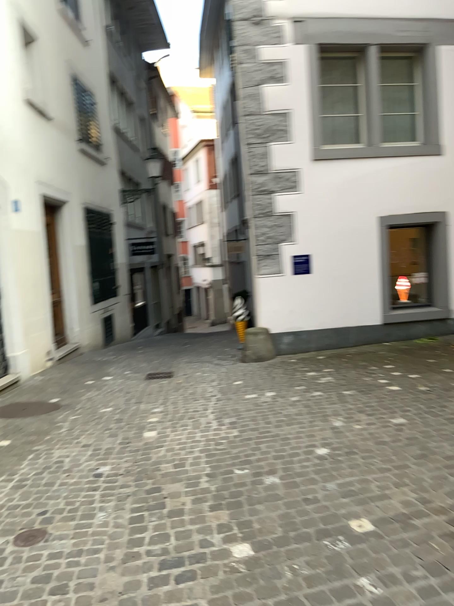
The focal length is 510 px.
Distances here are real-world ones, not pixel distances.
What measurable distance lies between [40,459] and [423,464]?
2652 mm

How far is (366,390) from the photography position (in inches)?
185

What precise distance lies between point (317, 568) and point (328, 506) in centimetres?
51

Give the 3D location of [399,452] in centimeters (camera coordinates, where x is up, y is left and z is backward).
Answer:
(-99, -110, -321)

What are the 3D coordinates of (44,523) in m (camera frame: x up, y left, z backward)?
(-1.23, 0.98, -2.74)

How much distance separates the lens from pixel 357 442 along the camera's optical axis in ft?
11.3

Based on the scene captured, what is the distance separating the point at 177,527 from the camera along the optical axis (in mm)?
2580

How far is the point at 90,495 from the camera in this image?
120 inches

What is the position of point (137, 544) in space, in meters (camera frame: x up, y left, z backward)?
(-1.20, 0.43, -2.46)

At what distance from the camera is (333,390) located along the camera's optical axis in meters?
4.85

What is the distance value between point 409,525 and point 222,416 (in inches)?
88.1

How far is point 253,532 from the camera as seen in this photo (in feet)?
8.03

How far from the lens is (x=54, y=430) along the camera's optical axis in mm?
4391

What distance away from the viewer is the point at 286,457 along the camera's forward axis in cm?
334

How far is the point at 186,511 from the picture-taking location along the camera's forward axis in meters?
2.74
